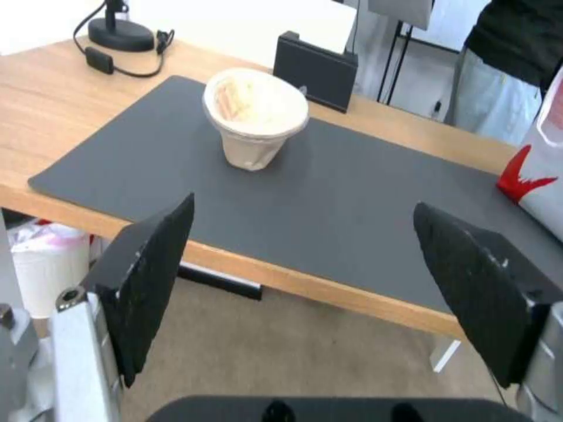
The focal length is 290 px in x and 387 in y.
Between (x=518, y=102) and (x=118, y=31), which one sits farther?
(x=518, y=102)

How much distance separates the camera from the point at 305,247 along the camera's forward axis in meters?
0.34

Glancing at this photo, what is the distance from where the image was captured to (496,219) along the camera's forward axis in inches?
19.37

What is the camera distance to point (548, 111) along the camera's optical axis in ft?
1.43

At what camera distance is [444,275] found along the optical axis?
0.347 ft

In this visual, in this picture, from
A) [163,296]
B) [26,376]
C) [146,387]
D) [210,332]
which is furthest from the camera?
[210,332]

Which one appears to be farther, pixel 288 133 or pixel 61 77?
pixel 61 77

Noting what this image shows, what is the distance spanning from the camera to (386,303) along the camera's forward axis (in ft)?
1.04

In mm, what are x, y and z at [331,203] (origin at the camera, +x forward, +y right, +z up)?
(411, 75, 13)

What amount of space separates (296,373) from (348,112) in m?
0.77

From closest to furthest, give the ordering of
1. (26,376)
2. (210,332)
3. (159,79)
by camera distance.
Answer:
(26,376)
(159,79)
(210,332)

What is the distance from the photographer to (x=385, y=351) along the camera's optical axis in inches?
49.66

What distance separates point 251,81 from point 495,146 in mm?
739

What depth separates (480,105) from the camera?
3.911 ft

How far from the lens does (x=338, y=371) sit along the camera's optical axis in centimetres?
114.7

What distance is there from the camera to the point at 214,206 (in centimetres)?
34.9

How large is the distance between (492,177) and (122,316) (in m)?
0.76

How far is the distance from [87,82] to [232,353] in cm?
86.8

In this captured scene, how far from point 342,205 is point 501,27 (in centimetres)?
117.6

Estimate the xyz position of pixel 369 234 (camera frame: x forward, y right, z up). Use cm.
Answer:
(38.2, 12.1, -1.9)

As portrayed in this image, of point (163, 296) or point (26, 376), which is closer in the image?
point (26, 376)

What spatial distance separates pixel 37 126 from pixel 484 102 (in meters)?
1.45

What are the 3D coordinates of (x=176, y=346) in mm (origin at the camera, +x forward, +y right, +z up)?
(1101, -396, -380)
